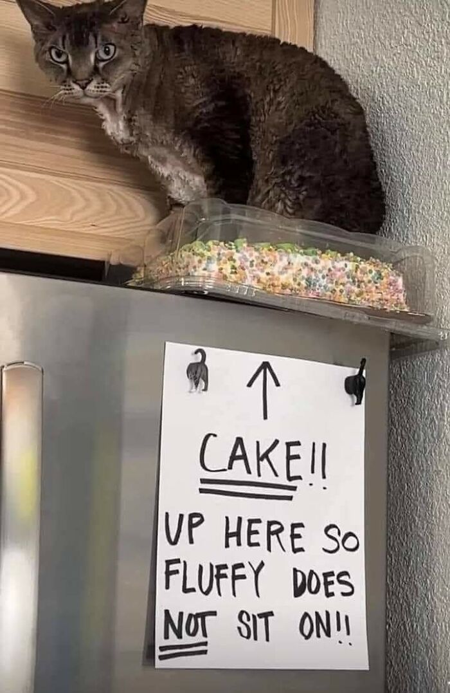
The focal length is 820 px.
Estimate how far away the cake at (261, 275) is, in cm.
88.5
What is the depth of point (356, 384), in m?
0.882
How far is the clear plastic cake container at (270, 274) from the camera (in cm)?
89.7
